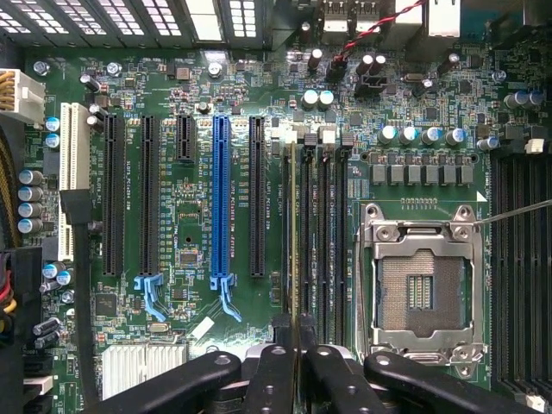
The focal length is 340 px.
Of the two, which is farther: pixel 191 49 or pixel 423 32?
pixel 191 49

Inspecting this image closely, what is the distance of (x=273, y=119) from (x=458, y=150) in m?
0.111

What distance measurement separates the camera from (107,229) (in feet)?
0.614

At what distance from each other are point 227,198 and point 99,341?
11.0 centimetres

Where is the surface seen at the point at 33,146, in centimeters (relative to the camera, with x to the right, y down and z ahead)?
(-14.0, -3.8, 19.4)

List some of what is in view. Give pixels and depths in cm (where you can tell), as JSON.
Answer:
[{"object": "silver finned block", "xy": [141, 366], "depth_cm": 18.5}, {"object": "open processor socket", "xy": [422, 266], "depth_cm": 19.6}, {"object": "ram", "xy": [295, 242]}]

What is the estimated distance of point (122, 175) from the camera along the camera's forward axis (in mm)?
194

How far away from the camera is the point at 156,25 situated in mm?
175

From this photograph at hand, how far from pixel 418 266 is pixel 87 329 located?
19.1cm

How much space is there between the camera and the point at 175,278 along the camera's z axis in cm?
19.5

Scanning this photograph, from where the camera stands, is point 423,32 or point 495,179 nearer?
point 423,32

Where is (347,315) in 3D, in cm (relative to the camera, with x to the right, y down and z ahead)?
(4.2, 6.0, 19.6)

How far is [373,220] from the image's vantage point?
0.197 metres

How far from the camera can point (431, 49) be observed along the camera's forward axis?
0.613ft

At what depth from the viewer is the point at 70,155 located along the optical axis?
0.184 m

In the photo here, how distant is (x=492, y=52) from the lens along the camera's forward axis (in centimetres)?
20.4

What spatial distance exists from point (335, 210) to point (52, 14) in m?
0.177
